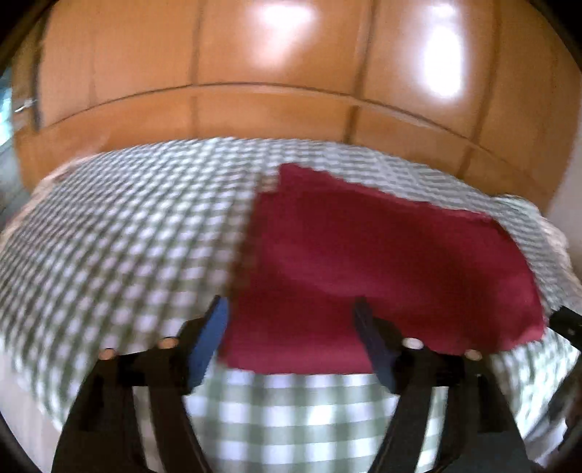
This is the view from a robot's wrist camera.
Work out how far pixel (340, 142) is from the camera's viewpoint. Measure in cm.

Somewhere near 51.2 centimeters.

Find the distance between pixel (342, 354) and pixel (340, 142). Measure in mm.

Approximately 501 millimeters.

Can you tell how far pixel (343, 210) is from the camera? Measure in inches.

I'd estimate 10.5 inches.

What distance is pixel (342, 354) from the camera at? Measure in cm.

Somewhere near 14.6 centimeters.

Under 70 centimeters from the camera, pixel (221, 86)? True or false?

true

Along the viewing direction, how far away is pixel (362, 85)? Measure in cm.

Roughly 40.9 centimeters from the viewpoint.

